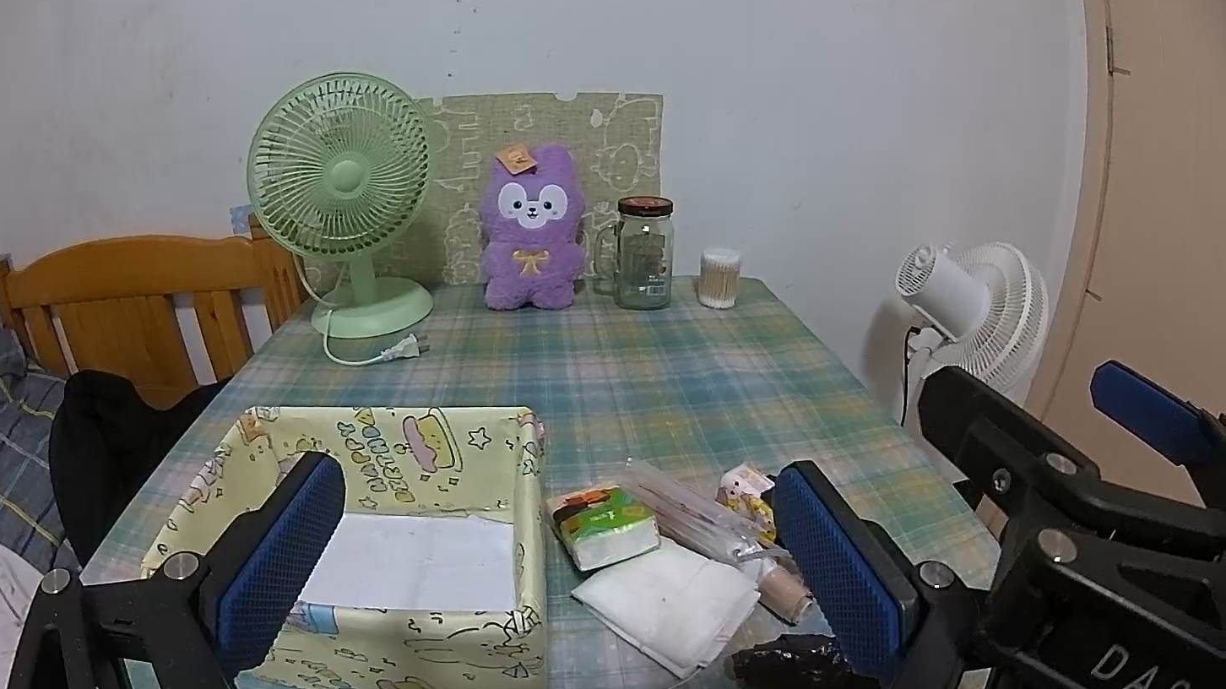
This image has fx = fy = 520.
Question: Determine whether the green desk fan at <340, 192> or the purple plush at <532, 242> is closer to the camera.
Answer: I'd say the green desk fan.

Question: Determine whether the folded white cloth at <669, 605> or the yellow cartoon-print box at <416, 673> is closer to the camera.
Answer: I'd say the yellow cartoon-print box.

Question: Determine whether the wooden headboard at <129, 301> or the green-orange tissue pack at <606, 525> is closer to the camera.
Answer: I'd say the green-orange tissue pack.

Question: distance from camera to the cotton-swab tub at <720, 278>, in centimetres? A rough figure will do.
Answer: That's 66 cm.

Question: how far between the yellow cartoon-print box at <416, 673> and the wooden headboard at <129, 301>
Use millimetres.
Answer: roughly 929 mm

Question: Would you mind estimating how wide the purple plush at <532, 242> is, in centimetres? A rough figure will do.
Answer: Close to 13 cm.

